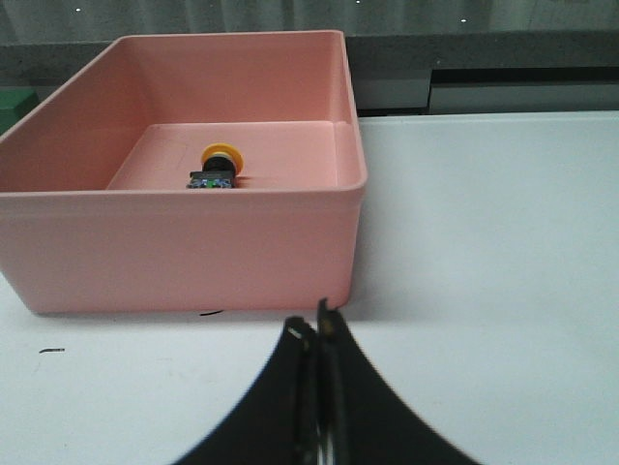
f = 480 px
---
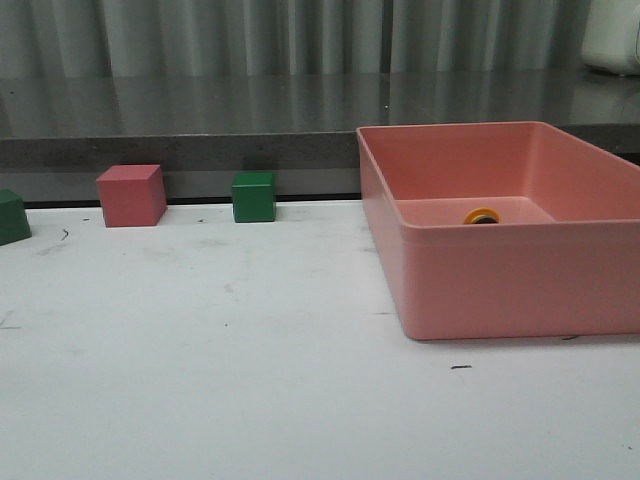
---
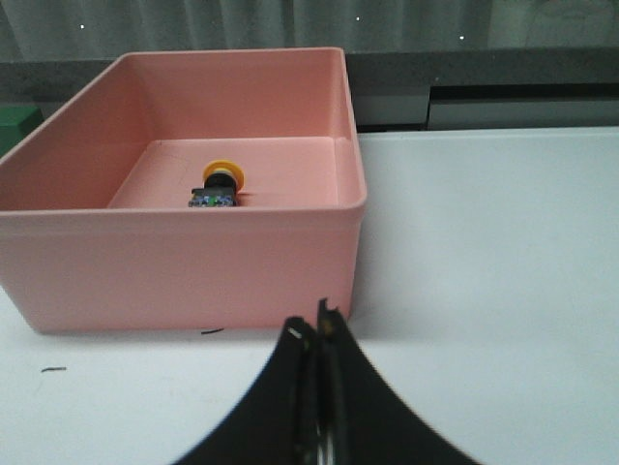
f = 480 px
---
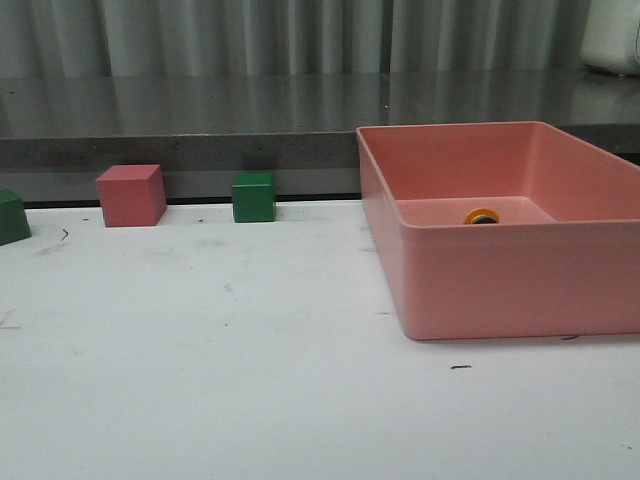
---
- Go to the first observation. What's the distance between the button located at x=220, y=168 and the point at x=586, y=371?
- about 0.308 m
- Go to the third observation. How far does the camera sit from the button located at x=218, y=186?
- about 0.424 m
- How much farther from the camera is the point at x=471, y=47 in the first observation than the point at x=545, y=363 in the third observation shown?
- 0.232 m
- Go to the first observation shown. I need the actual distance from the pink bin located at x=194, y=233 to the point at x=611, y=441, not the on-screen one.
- about 0.247 m
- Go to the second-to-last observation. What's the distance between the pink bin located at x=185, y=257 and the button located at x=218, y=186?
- about 0.150 m
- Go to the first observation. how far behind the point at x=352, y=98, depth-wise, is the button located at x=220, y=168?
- about 0.068 m
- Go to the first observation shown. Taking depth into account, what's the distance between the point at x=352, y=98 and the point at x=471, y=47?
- about 0.249 m
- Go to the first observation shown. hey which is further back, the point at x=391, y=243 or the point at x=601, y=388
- the point at x=391, y=243
